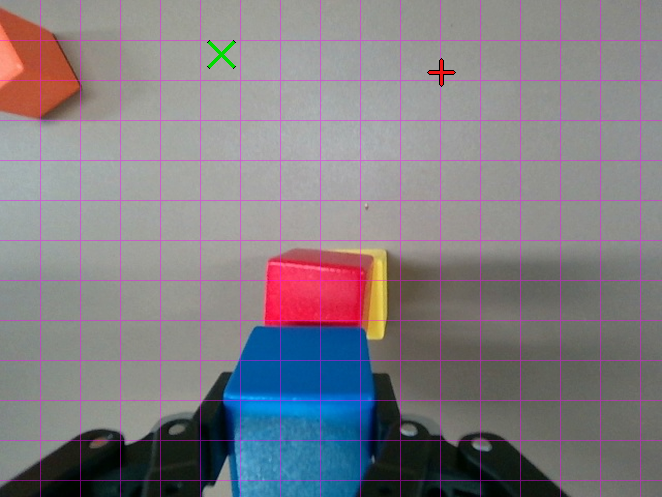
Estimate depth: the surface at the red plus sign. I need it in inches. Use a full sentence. Seen from the camera, the surface at the red plus sign lies at a depth of 10.3 in.
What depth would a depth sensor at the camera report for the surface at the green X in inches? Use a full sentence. The camera is separated from the surface at the green X by 11.3 in.
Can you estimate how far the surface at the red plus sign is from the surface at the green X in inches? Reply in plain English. Straight-line distance, the surface at the green X to the surface at the red plus sign: 6.1 in.
